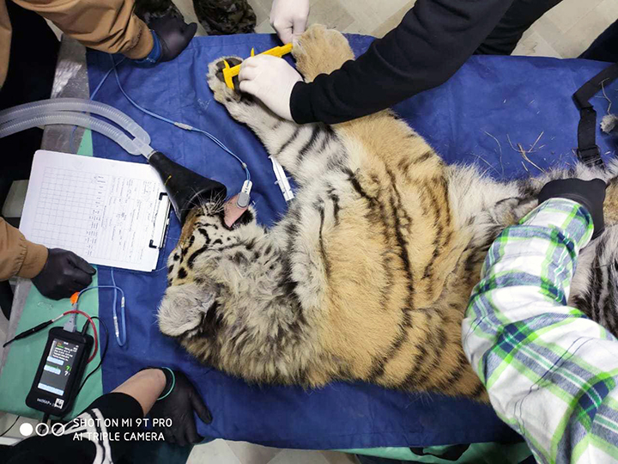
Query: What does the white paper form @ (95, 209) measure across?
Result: Somewhere near 20.2 centimeters.
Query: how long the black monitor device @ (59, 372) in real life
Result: Maybe 16.6 centimeters.
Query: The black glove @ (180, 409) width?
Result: My estimate is 11.0 centimeters.
